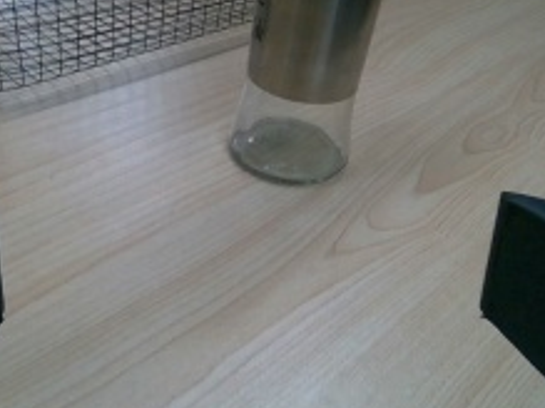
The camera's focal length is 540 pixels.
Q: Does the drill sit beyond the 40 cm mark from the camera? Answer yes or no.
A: drill not found
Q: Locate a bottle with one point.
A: (307, 36)
